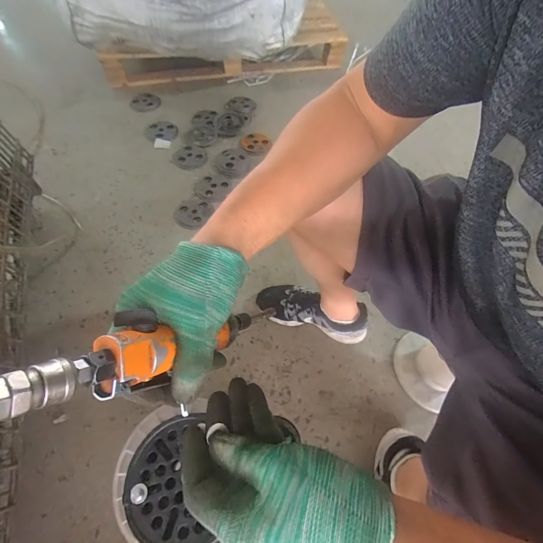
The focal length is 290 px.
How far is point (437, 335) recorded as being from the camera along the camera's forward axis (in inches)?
16.85

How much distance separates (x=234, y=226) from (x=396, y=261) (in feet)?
0.883

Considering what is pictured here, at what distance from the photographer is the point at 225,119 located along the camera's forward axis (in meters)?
1.140

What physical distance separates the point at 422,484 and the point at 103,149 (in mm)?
1242

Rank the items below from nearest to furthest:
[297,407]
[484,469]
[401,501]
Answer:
[401,501]
[484,469]
[297,407]

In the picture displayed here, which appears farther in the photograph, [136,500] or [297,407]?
[297,407]

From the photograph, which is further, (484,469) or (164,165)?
(164,165)

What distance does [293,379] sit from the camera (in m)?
0.695

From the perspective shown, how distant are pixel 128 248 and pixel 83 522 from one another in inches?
24.65

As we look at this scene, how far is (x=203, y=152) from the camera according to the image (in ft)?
3.480

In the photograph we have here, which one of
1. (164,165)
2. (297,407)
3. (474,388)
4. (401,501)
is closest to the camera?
(401,501)

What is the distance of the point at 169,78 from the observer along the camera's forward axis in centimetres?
128.6

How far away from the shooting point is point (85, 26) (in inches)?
41.24

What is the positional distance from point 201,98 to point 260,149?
37.6 cm

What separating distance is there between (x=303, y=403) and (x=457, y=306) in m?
0.432

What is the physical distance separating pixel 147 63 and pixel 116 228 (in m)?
0.778

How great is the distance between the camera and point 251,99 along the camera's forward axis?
48.40 inches

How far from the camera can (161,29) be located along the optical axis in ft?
3.277

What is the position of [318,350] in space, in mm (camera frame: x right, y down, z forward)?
(119, 204, 733)

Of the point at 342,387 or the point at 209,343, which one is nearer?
the point at 209,343

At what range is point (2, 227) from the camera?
0.615m

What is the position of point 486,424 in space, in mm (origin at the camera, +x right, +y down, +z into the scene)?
(268, 191, 356)

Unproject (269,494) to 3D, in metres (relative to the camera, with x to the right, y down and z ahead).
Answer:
(-0.001, 0.143, 0.183)
